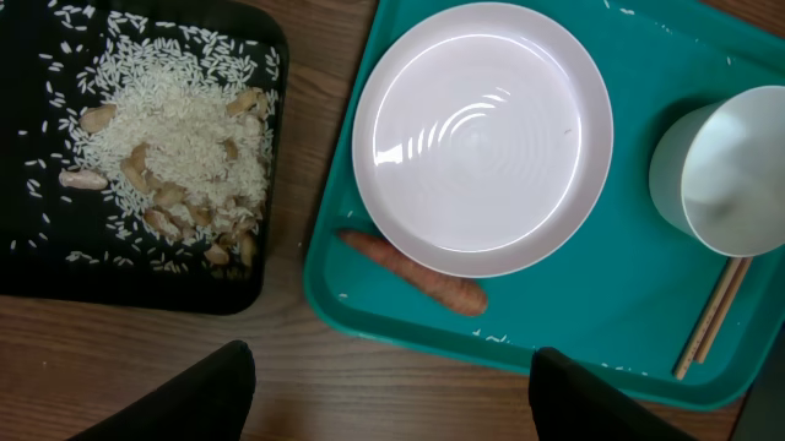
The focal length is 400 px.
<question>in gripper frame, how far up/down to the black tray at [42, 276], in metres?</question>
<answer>For the arm to point straight at the black tray at [42, 276], its up/down shift in the end effector's frame is 0.077 m down.</answer>
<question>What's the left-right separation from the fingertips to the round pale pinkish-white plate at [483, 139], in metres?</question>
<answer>Measured left/right from the fingertips, the round pale pinkish-white plate at [483, 139] sits 0.066 m right.</answer>
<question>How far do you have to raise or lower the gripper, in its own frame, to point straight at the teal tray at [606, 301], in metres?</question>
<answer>The up/down offset of the teal tray at [606, 301] from the tool axis, in the end effector's frame, is 0.136 m down.</answer>
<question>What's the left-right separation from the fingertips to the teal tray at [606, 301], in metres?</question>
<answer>Measured left/right from the fingertips, the teal tray at [606, 301] sits 0.180 m right.</answer>
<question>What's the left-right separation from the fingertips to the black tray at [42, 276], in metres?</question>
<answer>Measured left/right from the fingertips, the black tray at [42, 276] sits 0.236 m left.</answer>
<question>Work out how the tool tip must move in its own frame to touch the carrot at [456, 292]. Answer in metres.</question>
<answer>Measured from the fingertips in the gripper frame, the carrot at [456, 292] lies 0.046 m right, 0.101 m down and 0.167 m forward.</answer>
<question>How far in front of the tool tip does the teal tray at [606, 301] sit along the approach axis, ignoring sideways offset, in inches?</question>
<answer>Measured along the approach axis, the fingertips are short of the teal tray at [606, 301] by 7.9 in.</answer>
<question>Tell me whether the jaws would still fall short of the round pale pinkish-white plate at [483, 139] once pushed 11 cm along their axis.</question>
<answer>Yes.</answer>
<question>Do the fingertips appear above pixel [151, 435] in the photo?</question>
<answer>Yes.</answer>
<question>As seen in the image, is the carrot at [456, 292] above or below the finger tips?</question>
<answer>The carrot at [456, 292] appears above the finger tips in the image.</answer>
